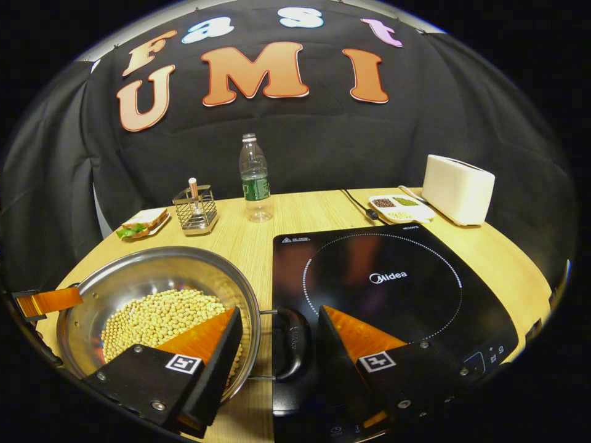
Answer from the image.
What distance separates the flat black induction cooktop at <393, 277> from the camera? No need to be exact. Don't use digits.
twenty-one centimetres
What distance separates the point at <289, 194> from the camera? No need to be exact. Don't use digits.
sixty-four centimetres
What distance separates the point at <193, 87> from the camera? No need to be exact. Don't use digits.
forty-five centimetres
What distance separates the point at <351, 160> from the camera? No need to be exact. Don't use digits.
sixty-six centimetres
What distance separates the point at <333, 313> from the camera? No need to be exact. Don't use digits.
thirteen centimetres
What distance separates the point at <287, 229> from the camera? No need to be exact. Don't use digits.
forty-three centimetres
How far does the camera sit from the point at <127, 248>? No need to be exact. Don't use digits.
thirty-six centimetres
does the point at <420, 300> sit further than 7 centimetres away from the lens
yes
